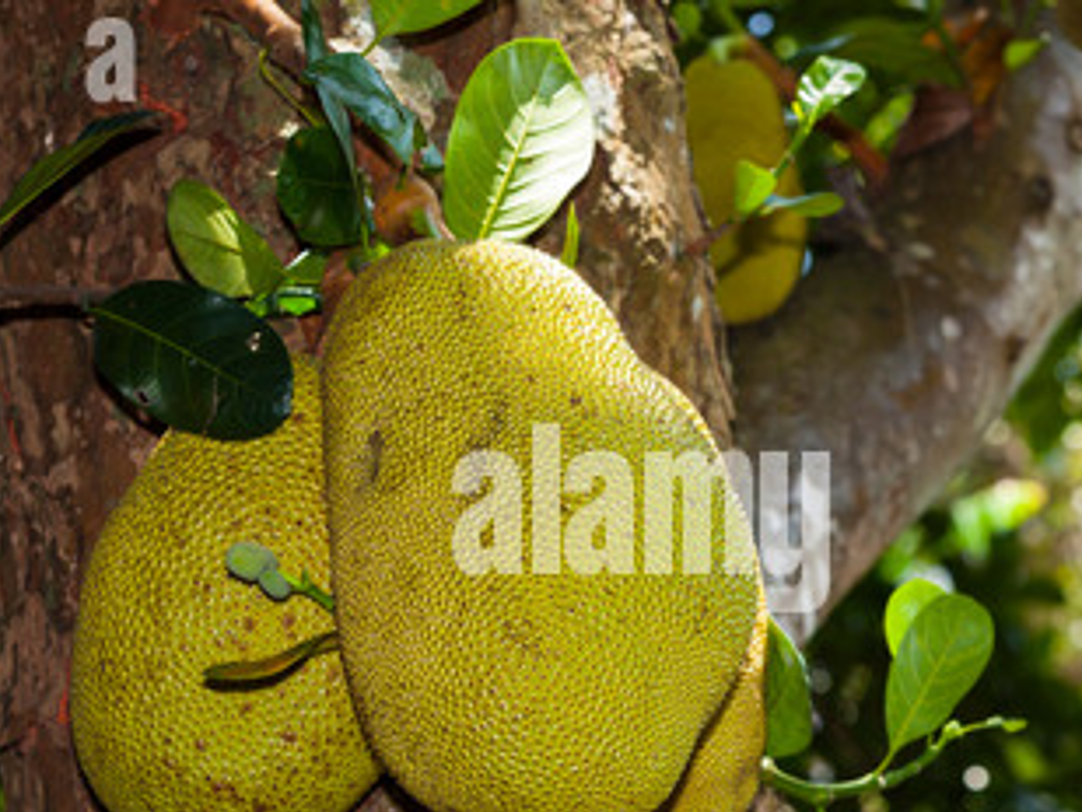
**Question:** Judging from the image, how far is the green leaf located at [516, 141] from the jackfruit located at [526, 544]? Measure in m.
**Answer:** 0.34

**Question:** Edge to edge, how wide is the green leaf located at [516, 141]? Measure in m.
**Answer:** 0.09

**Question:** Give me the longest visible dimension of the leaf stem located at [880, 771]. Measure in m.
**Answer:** 0.17

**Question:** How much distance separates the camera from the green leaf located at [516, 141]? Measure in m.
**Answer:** 1.57

